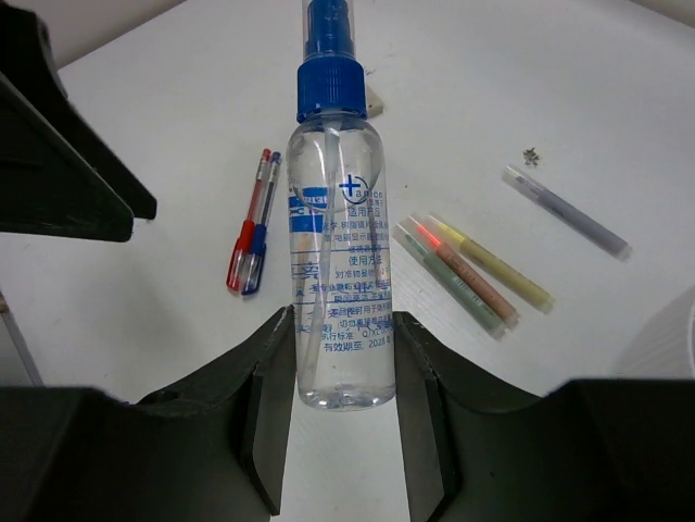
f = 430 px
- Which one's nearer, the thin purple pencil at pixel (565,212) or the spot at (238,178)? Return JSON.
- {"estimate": "thin purple pencil at pixel (565,212)"}
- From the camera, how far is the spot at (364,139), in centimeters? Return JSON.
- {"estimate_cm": 13.0}
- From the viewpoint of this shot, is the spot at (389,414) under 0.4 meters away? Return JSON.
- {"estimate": true}
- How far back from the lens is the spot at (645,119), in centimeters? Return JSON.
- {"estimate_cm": 39.7}
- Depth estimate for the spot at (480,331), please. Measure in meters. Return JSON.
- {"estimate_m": 0.317}
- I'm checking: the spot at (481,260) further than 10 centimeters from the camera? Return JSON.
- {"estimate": true}
